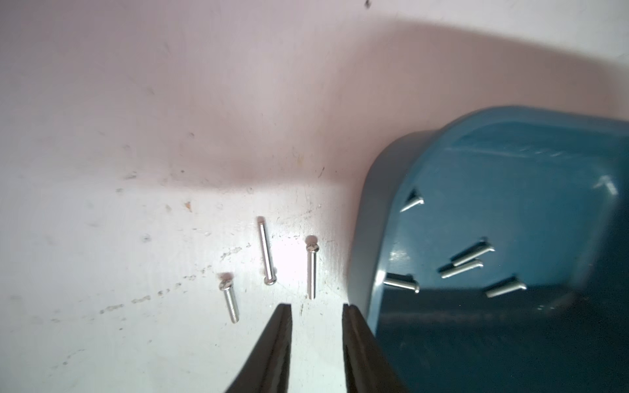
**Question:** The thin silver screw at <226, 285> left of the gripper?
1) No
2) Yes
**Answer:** 2) Yes

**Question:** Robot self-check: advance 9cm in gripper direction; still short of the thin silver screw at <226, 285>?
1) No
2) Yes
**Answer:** 1) No

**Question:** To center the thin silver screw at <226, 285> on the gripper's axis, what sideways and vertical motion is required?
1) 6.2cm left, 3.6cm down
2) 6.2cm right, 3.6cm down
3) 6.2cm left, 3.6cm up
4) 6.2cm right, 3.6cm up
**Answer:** 1) 6.2cm left, 3.6cm down

